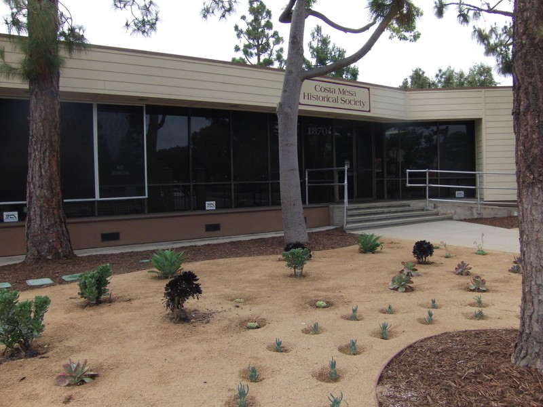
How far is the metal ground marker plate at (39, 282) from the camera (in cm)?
607.0
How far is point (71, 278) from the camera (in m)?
6.270
